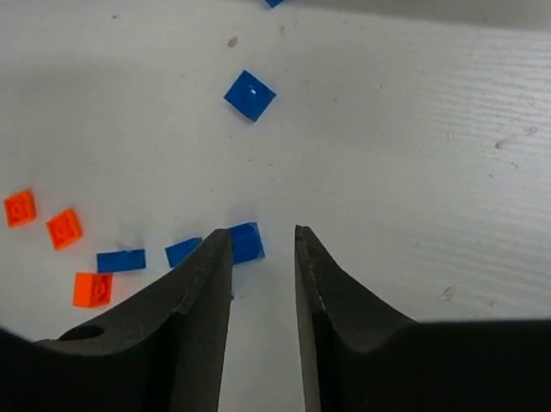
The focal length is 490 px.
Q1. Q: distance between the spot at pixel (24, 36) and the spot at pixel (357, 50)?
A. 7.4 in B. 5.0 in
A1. A

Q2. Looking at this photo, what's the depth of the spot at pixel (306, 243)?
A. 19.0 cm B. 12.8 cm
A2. B

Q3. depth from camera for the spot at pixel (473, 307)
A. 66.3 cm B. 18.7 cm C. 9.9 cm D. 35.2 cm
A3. B

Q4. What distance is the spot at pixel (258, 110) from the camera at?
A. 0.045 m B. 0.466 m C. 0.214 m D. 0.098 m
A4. C

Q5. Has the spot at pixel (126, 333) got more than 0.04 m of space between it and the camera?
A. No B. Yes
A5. B

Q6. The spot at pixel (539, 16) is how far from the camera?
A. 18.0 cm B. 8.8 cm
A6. A

